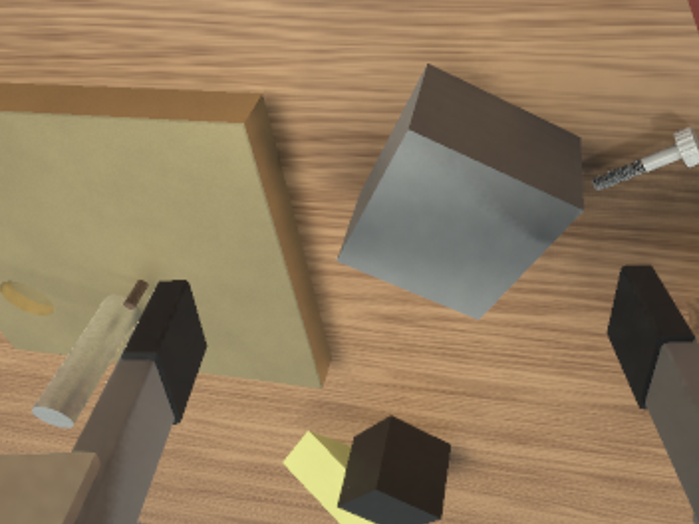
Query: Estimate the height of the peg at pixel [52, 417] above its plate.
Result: 5cm
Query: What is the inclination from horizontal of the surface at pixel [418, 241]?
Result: 0 degrees
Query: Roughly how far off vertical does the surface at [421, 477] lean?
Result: 0 degrees
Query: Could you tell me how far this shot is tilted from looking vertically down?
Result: 50 degrees
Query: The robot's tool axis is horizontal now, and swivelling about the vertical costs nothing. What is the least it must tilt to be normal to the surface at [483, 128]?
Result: 0 degrees
